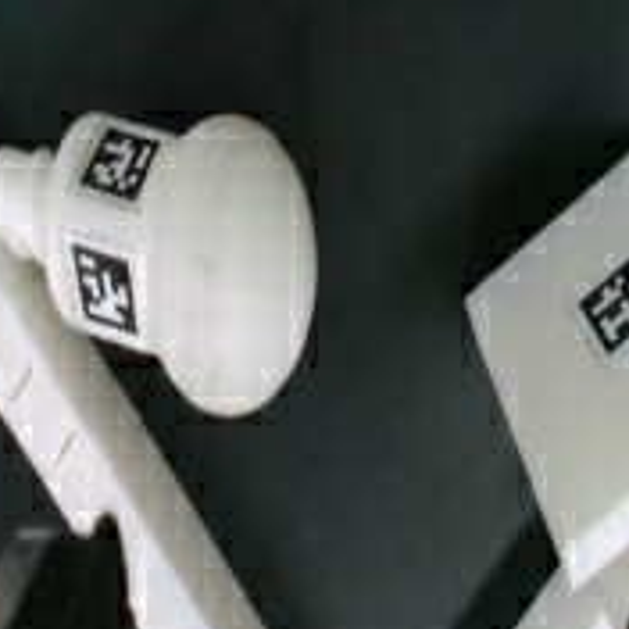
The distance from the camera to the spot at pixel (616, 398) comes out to 17 centimetres.
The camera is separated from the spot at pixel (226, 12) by 22 centimetres.
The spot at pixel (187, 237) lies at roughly 18 centimetres from the camera.
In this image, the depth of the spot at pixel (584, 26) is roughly 21 centimetres.
